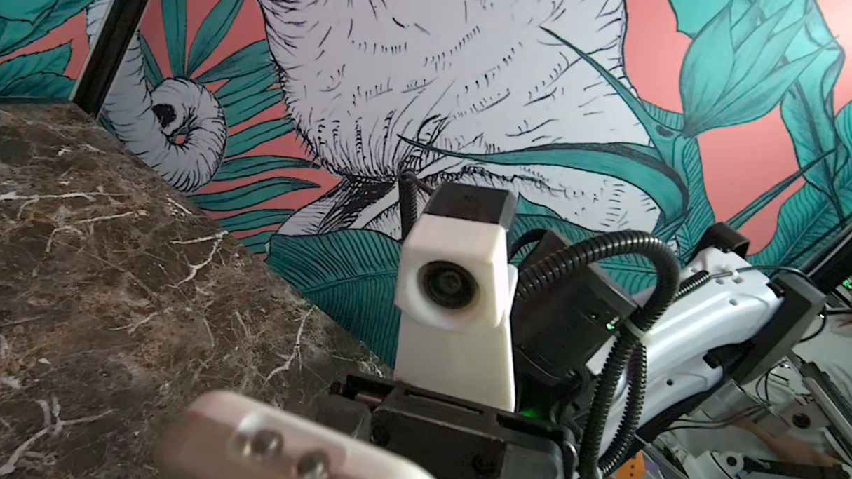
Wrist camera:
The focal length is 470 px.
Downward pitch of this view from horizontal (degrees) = 15
